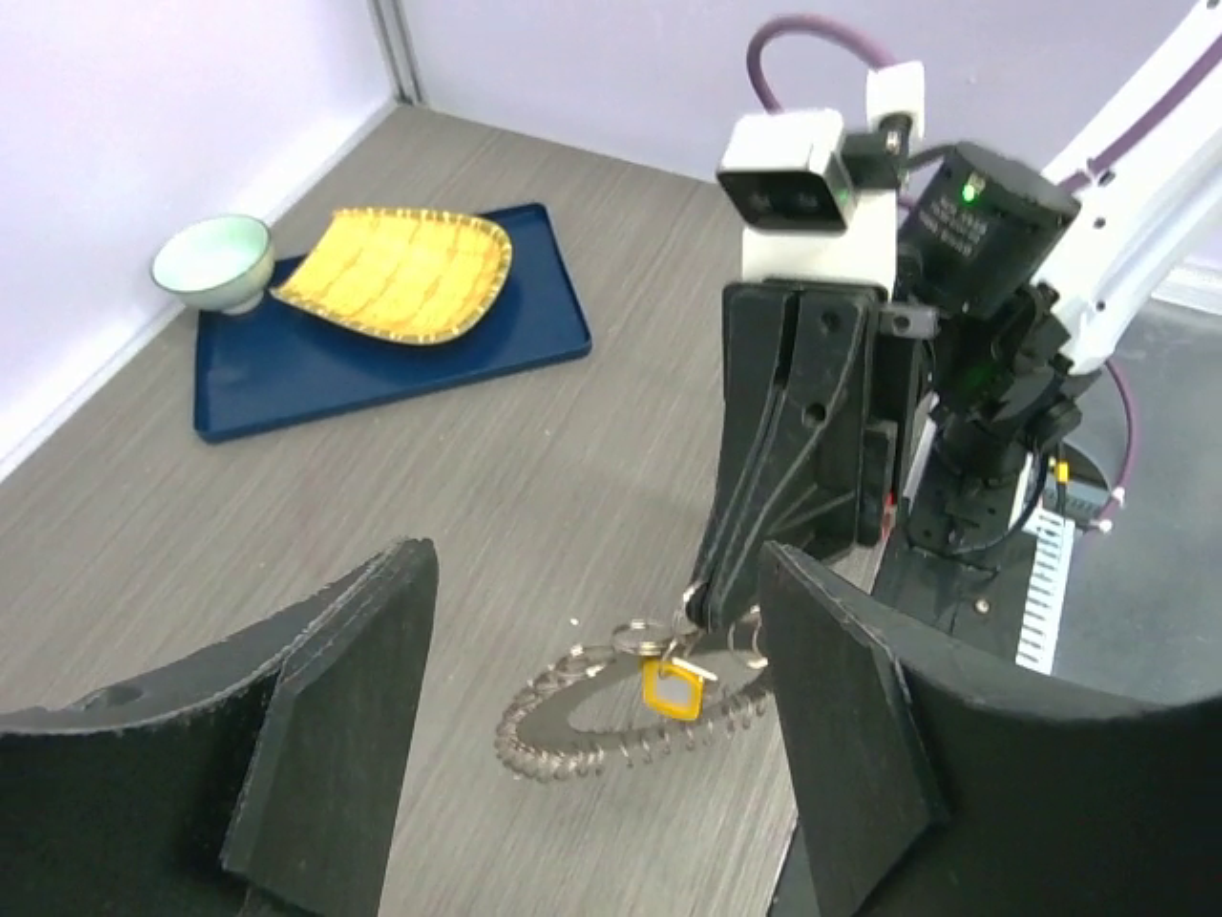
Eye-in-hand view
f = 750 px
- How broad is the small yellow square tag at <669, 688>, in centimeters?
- The breadth of the small yellow square tag at <669, 688> is about 2.2 cm.
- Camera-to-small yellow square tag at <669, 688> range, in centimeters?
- The depth at the small yellow square tag at <669, 688> is 26.5 cm.
